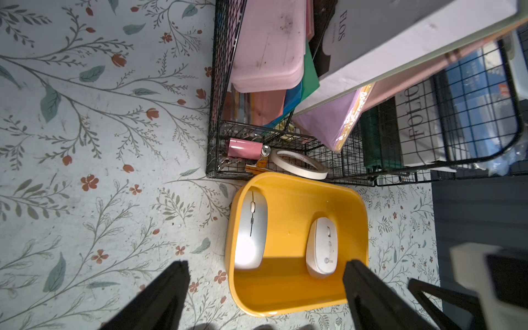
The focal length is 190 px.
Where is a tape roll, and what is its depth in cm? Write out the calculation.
Pixel: (316, 174)
Endpoints: (271, 154), (327, 175)
Span in pixels = sqrt((327 - 271)^2 + (175 - 154)^2) = 60 px
True span: about 8.7 cm
Depth = focal length * true span / span in pixels = 190 * 8.7 / 60 = 27.5 cm
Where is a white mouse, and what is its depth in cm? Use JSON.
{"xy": [321, 248], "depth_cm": 31.6}
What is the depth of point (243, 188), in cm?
23.2
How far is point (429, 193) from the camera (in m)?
0.566
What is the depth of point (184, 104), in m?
0.274
